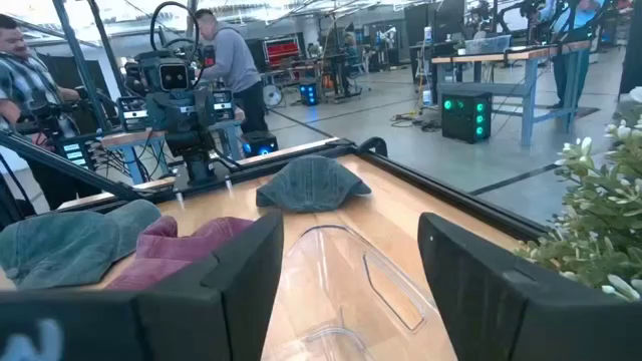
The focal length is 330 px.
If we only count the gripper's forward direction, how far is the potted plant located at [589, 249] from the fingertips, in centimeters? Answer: Around 3.6 cm forward.
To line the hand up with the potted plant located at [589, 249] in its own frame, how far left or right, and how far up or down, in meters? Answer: You'd move 0.117 m right and 0.029 m down.
